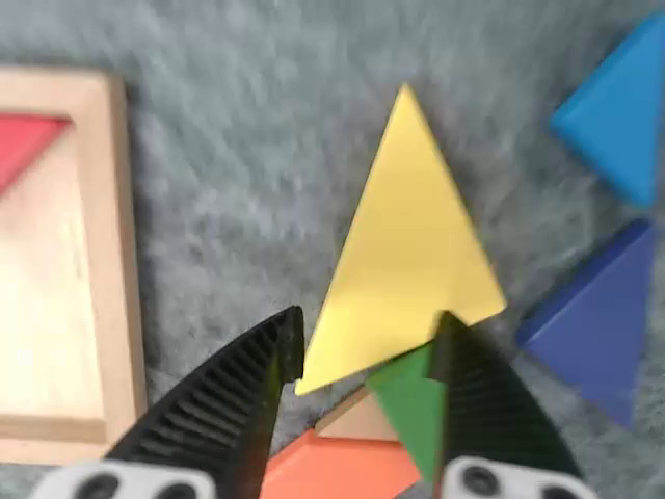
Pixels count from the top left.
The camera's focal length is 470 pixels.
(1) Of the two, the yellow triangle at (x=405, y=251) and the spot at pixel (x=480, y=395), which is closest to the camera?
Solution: The spot at pixel (x=480, y=395)
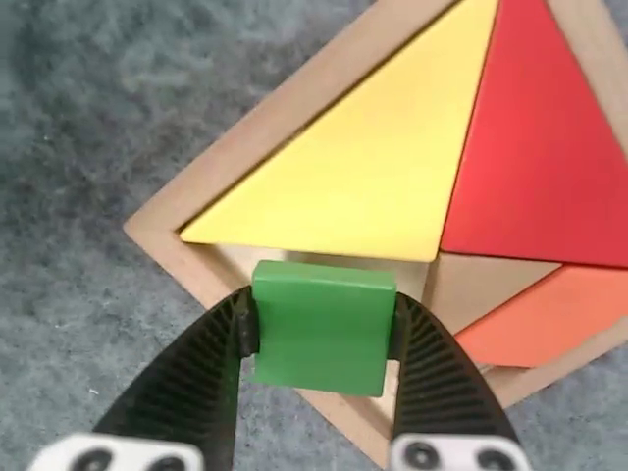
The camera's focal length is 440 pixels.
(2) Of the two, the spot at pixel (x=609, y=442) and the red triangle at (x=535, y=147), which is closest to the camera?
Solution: The red triangle at (x=535, y=147)
